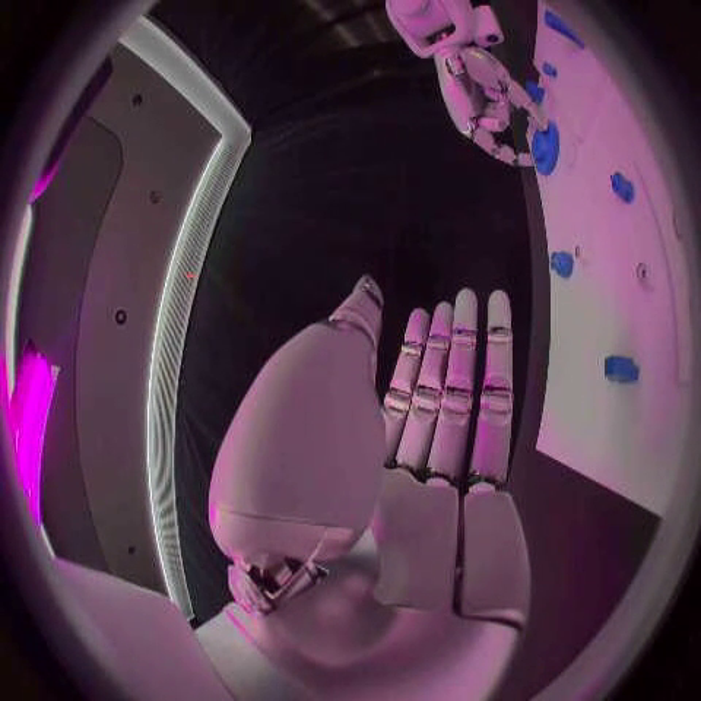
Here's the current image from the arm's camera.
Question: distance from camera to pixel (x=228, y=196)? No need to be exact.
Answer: 115 cm

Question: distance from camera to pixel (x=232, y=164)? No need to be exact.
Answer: 120 cm

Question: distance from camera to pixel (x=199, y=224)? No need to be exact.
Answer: 109 cm

